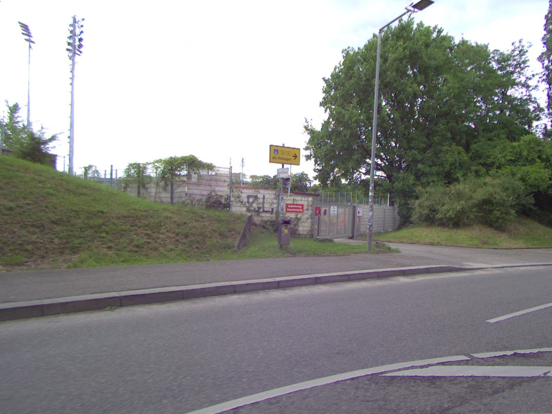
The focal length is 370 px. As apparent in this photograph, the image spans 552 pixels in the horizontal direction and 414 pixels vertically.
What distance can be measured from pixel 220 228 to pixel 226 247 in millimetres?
968

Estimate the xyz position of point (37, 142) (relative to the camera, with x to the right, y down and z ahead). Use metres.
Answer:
(-10.02, -2.61, 15.36)

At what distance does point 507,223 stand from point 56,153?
79.3 feet

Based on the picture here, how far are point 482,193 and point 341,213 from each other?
26.5 feet

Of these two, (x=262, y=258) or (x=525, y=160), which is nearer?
(x=262, y=258)

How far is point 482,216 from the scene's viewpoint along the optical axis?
21.7m

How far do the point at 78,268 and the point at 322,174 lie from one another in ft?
97.6

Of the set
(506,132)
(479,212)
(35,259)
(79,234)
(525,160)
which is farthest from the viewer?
(506,132)

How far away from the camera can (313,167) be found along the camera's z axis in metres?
34.9

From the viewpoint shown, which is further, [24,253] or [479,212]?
[479,212]

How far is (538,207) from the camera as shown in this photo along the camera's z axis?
80.3ft

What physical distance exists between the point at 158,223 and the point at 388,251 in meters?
8.28

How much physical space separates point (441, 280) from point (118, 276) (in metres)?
7.37

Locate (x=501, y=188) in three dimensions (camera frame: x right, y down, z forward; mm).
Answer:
(13457, -1064, 22153)

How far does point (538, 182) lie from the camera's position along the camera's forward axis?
22.5 meters

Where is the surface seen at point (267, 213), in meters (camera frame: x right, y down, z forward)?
(-0.40, 0.27, 16.85)

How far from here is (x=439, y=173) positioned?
27644 mm

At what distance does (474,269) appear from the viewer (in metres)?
11.2

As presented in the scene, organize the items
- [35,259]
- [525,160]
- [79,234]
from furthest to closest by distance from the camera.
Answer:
[525,160], [79,234], [35,259]

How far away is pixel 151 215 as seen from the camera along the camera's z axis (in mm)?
12021

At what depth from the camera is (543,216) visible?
2452cm

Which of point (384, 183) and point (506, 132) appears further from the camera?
point (506, 132)

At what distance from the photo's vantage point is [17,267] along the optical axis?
26.5 feet
